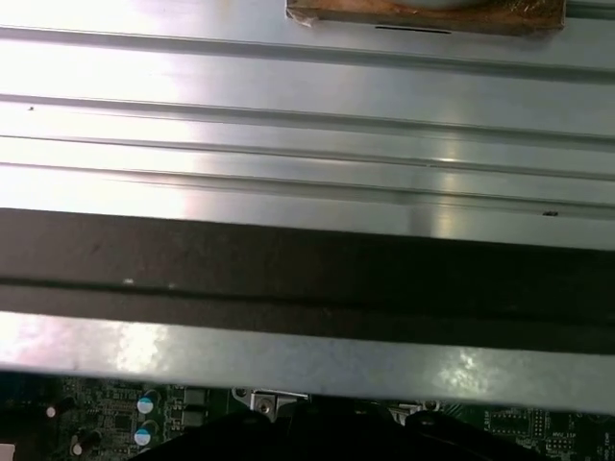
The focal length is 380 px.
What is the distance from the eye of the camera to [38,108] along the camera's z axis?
0.721ft

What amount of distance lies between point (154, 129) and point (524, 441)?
259 mm

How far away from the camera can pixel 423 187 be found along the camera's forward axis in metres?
0.222

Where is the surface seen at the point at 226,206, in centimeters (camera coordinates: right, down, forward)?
(-4.6, -1.6, 22.0)

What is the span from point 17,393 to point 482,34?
31.6 centimetres

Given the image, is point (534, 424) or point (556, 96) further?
point (556, 96)

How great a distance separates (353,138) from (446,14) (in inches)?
3.42

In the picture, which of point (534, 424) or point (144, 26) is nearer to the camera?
point (534, 424)

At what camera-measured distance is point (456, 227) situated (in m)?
0.220

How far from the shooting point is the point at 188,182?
22.2 cm

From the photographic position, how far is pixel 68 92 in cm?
21.9

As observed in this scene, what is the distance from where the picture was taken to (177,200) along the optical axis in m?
0.220

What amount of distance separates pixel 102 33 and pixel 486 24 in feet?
0.731

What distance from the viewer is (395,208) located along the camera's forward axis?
22.1 cm

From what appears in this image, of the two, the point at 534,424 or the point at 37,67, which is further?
the point at 37,67

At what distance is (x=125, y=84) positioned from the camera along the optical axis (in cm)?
22.0

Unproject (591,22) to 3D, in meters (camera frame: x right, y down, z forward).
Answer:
(0.170, -0.126, 0.224)

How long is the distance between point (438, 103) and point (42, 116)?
0.758 feet

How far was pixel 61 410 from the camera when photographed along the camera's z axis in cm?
18.2

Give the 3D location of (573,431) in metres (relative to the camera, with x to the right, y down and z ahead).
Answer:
(0.133, 0.098, 0.188)

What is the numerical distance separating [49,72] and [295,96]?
0.144 m
